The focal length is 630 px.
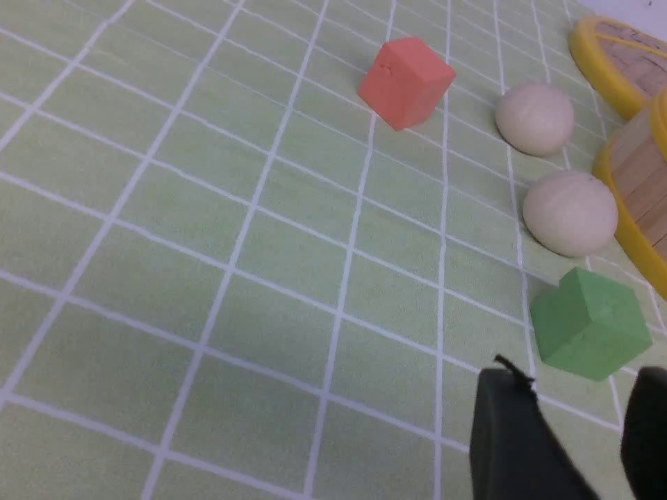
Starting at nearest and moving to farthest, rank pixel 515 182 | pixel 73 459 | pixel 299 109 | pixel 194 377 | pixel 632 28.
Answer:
1. pixel 73 459
2. pixel 194 377
3. pixel 299 109
4. pixel 515 182
5. pixel 632 28

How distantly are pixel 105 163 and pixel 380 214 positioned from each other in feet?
0.44

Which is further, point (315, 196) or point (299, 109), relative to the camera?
point (299, 109)

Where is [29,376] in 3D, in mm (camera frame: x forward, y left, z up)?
(196, 95, -40)

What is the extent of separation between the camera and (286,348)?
0.25 meters

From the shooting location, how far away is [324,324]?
26.2cm

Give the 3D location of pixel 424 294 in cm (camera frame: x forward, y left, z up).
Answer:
(30.0, -4.4, -2.2)

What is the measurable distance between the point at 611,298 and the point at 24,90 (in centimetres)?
28.1

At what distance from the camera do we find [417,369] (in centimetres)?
26.9

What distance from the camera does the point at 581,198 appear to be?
1.155 ft

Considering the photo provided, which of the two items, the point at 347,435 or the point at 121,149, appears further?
the point at 121,149

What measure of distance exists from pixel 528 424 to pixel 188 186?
0.700ft

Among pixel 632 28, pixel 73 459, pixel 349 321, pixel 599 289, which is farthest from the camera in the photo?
pixel 632 28

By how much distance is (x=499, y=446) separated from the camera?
8.9cm

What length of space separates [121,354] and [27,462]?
4.6cm

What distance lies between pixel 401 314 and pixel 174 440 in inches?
4.77

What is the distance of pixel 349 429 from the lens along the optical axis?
0.23 meters

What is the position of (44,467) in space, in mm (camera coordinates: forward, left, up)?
(180, 82, -62)

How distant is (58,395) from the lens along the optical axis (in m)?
0.20

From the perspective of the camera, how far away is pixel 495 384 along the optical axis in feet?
0.35

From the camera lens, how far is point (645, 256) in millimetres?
395

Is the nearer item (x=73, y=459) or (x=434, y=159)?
(x=73, y=459)

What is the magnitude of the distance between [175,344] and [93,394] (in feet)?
0.11
